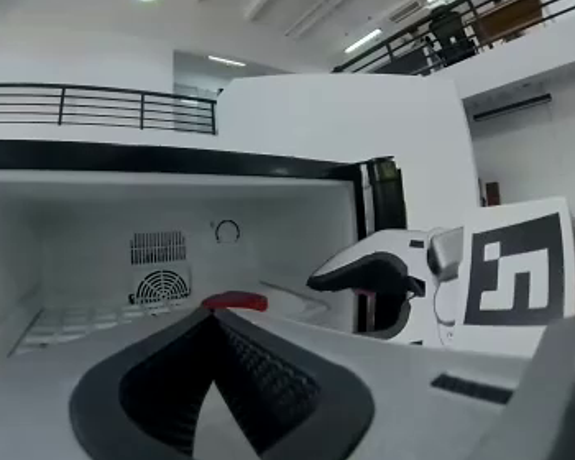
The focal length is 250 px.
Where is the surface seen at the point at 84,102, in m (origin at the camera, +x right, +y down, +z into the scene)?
(-3.275, -2.077, 2.825)

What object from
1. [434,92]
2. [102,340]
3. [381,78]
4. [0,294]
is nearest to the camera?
[102,340]

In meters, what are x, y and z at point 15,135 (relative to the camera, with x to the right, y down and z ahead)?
(-4.172, -1.364, 2.178)

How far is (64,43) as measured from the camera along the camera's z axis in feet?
7.71

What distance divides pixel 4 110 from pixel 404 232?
5108mm

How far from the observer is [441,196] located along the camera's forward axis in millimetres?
1910

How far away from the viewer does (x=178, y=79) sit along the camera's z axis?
13.193 feet

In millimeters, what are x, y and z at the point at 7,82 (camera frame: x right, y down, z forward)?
(-4385, -2284, 1868)

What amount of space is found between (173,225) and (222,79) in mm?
5472

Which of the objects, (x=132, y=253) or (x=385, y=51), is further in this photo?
(x=385, y=51)

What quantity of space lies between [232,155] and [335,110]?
2.62 metres

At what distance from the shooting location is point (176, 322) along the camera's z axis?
0.09m

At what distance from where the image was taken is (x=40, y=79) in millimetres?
2241

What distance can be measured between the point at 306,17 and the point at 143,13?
3735mm

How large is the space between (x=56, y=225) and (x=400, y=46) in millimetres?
4528

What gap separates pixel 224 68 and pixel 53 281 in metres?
5.75

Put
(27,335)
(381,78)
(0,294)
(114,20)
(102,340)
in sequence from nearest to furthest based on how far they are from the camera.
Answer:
(102,340)
(0,294)
(27,335)
(381,78)
(114,20)

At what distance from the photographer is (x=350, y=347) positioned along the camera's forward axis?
8.2 cm

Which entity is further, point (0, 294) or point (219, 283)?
point (219, 283)

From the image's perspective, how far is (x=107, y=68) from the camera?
2957 millimetres

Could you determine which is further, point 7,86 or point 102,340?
point 7,86

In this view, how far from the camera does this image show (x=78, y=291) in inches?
10.59

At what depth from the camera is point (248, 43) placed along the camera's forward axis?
4672 millimetres
